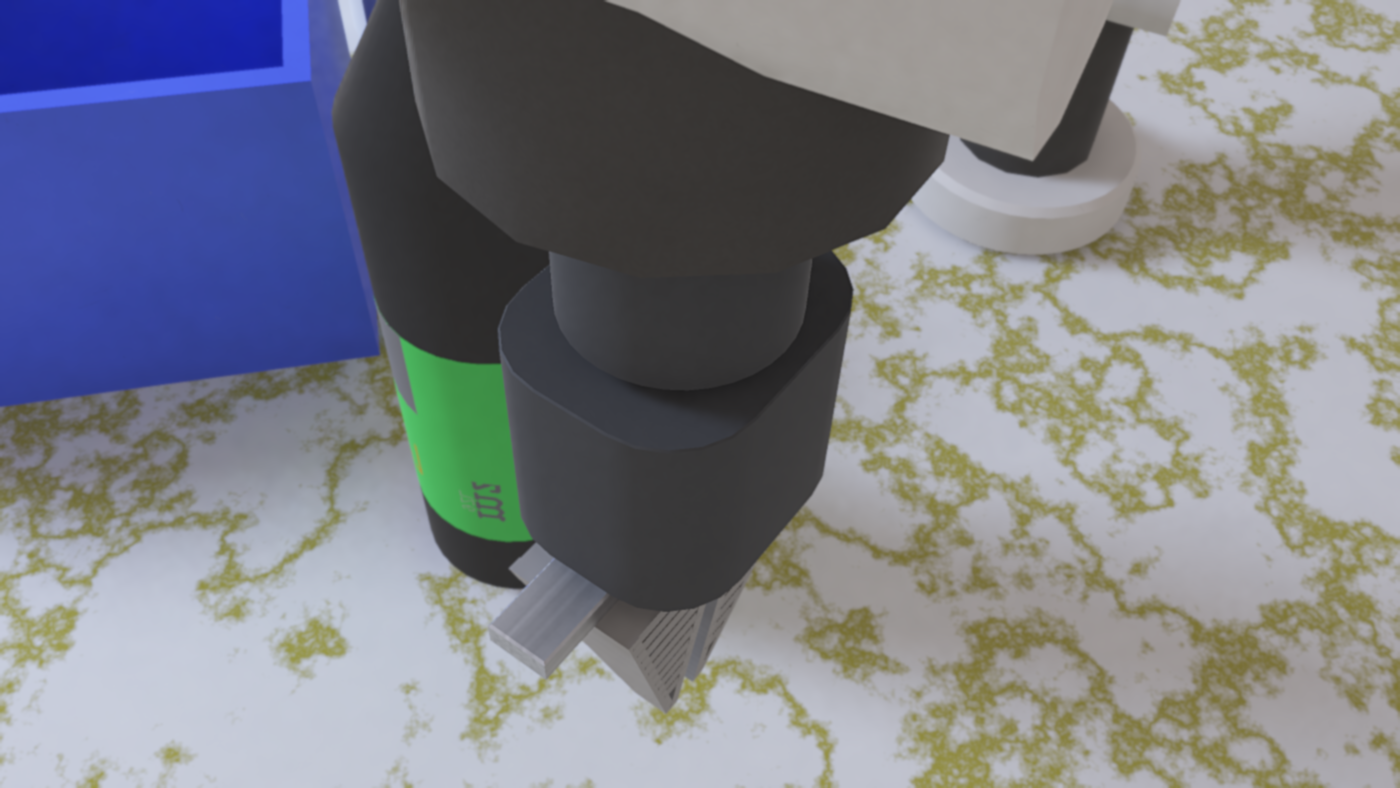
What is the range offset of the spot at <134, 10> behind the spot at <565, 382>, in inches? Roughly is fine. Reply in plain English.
Around 19 inches, I think.
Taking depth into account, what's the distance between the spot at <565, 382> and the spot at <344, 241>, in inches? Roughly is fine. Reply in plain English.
Straight line: 16 inches.
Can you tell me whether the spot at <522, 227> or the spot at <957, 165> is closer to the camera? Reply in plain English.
It looks like the spot at <522, 227> is nearer.
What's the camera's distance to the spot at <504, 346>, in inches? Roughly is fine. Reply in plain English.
It's roughly 8 inches from the lens.
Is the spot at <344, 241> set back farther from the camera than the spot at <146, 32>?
No
